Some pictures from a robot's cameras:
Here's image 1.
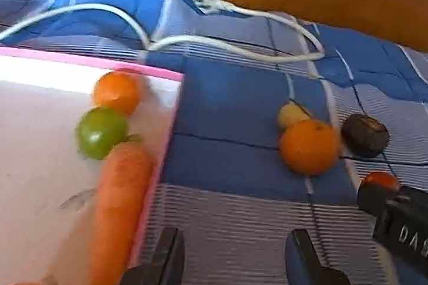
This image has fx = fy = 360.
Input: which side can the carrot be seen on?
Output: Left.
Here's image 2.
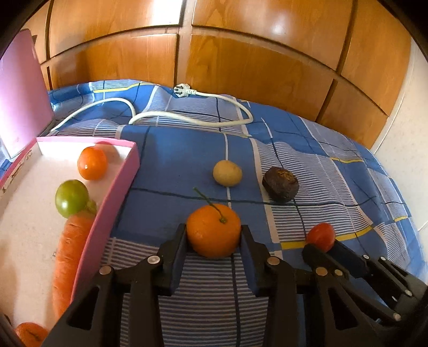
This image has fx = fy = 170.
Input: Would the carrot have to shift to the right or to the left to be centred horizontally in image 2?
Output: Right.
